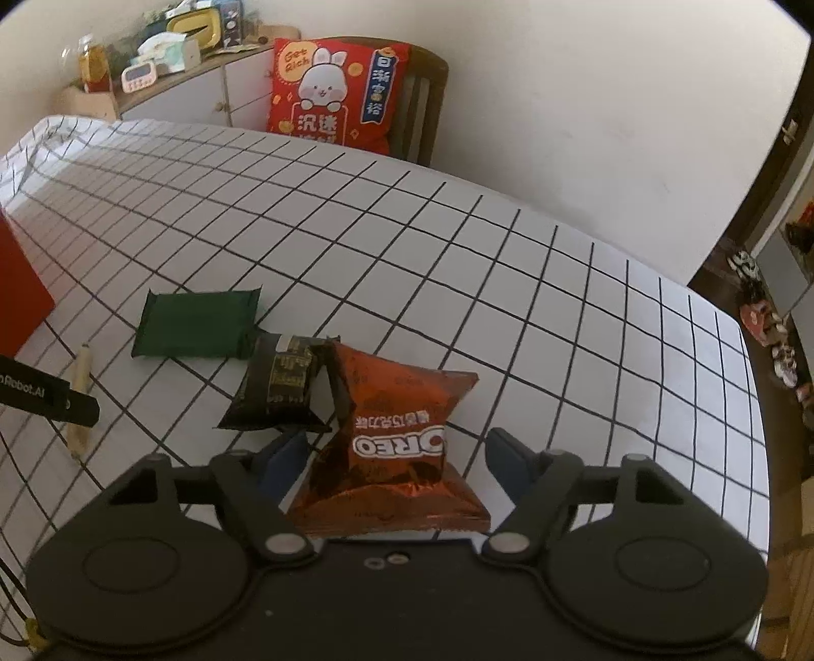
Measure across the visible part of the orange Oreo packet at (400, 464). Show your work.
Physical span ≈ 7.1 cm
Opposite edges: (386, 531), (422, 368)
Span in the image = √((422 - 386)² + (531 - 368)²) = 167 px
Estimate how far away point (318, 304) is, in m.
0.24
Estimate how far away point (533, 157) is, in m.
0.83
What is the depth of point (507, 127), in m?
0.80
